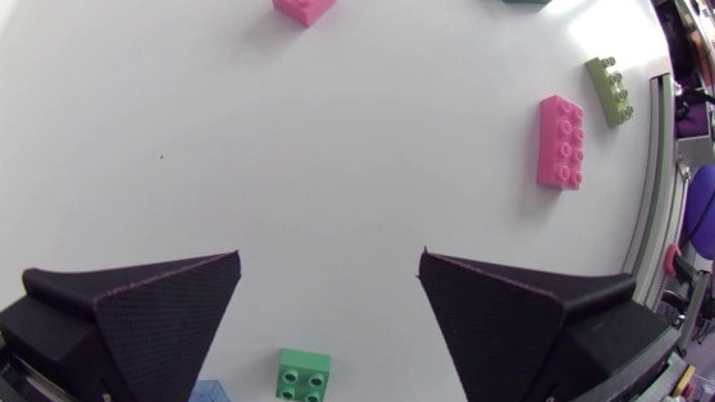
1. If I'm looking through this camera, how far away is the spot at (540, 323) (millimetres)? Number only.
46
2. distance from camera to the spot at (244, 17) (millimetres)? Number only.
157
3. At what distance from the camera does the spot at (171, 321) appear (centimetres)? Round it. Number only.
6
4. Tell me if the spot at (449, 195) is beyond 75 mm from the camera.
yes
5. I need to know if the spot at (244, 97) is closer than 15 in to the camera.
yes
